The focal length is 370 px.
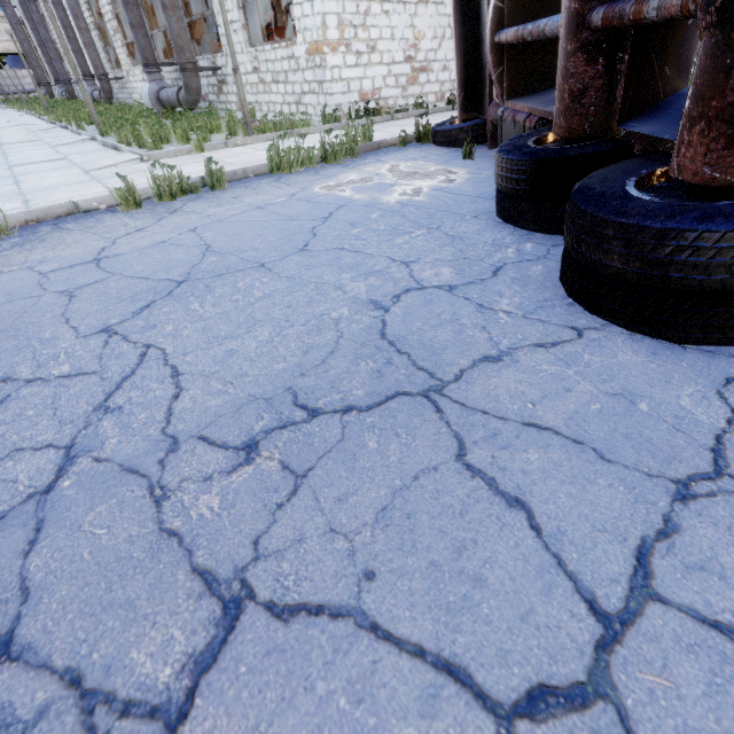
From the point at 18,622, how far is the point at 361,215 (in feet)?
12.2

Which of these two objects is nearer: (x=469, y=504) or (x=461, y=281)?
(x=469, y=504)

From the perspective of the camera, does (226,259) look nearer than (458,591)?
No

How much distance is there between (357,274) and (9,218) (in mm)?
4191

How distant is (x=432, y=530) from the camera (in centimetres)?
121

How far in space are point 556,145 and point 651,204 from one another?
6.28 feet

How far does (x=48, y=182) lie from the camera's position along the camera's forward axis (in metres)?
5.97

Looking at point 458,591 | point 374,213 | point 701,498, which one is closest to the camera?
point 458,591

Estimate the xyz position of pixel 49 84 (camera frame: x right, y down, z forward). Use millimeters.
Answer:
(-31943, -28477, 36969)

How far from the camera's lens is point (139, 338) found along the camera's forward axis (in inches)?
86.6

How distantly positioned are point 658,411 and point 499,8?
517 centimetres

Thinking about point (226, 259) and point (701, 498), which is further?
point (226, 259)

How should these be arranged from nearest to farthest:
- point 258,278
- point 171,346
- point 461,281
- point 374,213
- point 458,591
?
point 458,591 < point 171,346 < point 461,281 < point 258,278 < point 374,213

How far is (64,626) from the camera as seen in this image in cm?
105

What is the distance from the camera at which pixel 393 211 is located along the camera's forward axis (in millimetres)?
3848

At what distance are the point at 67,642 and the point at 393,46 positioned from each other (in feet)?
41.9

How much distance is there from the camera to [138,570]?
3.79 ft

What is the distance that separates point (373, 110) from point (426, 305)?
10028mm

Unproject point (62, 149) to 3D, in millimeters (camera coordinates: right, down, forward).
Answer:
(-7519, -5367, 9062)

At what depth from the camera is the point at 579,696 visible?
876mm

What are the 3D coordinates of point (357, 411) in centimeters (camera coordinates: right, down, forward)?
(-4, 20, 164)

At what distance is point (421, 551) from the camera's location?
1.16 m

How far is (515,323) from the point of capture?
2111 mm
